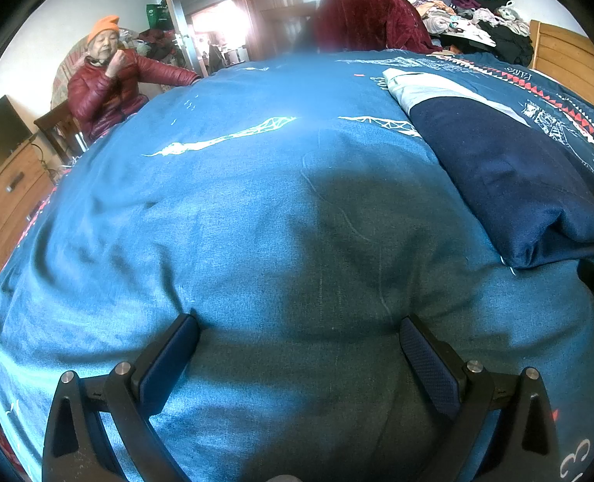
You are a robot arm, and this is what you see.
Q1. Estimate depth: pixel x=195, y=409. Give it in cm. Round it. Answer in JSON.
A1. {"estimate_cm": 7}

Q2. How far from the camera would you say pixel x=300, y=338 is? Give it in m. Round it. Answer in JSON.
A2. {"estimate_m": 0.09}

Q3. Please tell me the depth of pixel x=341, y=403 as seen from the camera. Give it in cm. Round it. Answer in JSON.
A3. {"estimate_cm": 7}

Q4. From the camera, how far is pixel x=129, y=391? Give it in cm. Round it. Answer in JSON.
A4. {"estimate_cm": 5}

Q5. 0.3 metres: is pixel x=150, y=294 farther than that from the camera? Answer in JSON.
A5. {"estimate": false}

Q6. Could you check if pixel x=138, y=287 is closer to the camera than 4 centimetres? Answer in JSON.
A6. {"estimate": false}

